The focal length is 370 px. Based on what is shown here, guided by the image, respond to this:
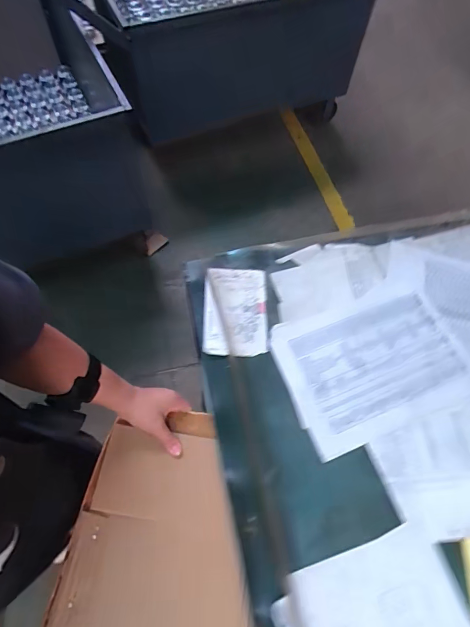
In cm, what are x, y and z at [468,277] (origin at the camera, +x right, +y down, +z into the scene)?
(42.8, -6.7, 67.5)

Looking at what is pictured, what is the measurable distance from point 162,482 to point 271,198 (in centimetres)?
141.3

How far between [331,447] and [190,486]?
216 mm

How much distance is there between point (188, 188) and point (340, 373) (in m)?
1.14

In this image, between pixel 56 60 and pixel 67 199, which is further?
pixel 56 60

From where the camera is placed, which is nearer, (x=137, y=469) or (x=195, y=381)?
(x=137, y=469)

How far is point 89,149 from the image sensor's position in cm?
119.9

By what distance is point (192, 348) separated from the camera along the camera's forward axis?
1.36 metres

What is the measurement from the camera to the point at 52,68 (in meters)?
1.83

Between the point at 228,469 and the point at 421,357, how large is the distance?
0.35 metres

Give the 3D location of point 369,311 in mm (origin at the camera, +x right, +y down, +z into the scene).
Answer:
(230, -3, 631)

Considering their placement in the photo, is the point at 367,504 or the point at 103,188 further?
the point at 103,188

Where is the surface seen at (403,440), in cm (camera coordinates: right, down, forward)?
(24.6, 18.5, 53.9)

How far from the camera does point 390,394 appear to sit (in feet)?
1.86

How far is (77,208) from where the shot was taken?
1455 millimetres

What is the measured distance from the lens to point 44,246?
159.7 cm

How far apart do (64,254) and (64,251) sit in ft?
0.04

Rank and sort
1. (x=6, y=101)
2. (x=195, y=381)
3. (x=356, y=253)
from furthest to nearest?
(x=6, y=101) > (x=195, y=381) > (x=356, y=253)

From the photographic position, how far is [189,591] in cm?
48.7

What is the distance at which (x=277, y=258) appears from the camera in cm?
65.9

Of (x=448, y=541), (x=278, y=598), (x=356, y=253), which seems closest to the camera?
(x=278, y=598)

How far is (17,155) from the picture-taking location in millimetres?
1284

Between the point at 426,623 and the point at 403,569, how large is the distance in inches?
2.17
